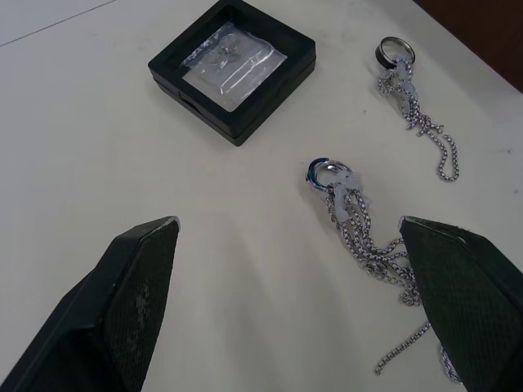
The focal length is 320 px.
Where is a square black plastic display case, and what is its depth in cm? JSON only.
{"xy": [234, 126], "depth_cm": 16.0}
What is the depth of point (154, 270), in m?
0.079
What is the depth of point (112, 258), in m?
0.069
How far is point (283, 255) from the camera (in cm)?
15.2
